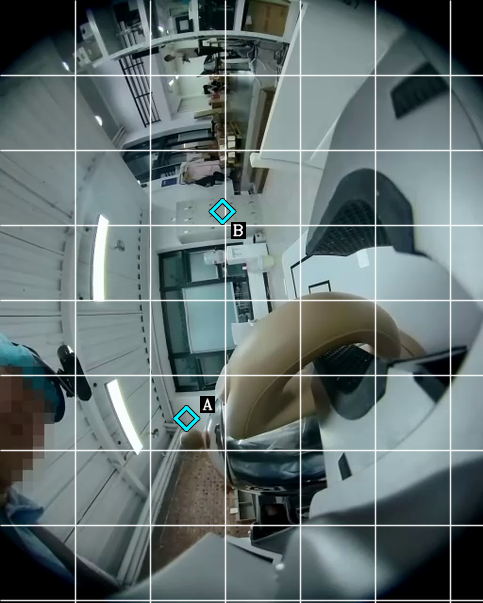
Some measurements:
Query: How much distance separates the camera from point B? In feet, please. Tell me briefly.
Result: The distance between the lens and point B is 9.1ft.
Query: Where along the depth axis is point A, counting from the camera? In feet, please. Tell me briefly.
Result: From the viewpoint of this photo, point A is 9.3ft away.
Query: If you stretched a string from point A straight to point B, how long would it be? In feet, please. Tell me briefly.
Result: Taking depth into account, point A and point B are 16.3ft apart.
